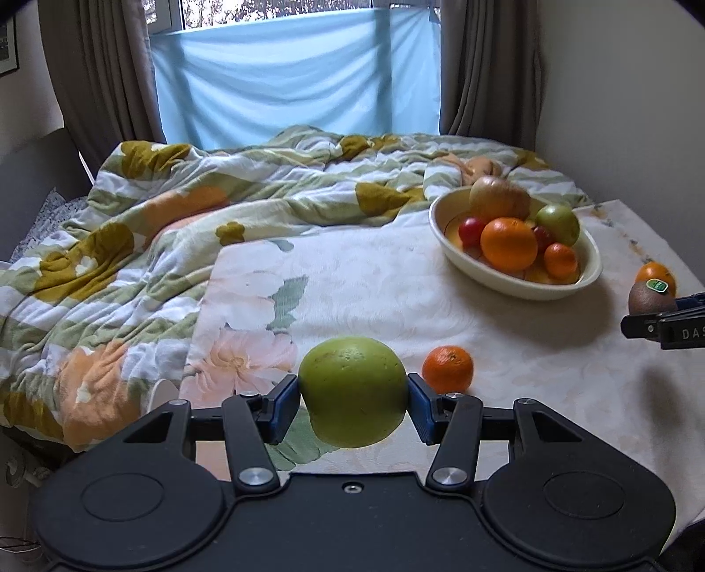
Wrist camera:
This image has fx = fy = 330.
The real-world distance between the small orange mandarin at (447, 368) and the round green apple at (353, 391) is approximately 4 in.
The range from the camera to the cream oval ceramic bowl at (445, 244) is 11 in.
Checking the pale floral tablecloth at (375, 281) against the round green apple at (353, 391), the one with less depth is the round green apple.
Comparing how far the surface at (358, 500) and the small orange mandarin at (447, 368) are from the camera, the farther is the small orange mandarin at (447, 368).
In terms of distance to the camera, between the surface at (579, 314) and the surface at (384, 185) the larger belongs to the surface at (384, 185).
From the pale floral tablecloth at (375, 281) to the cream oval ceramic bowl at (445, 244) it is 3 in.
The distance between the camera and the surface at (354, 299) comes out to 11 in.
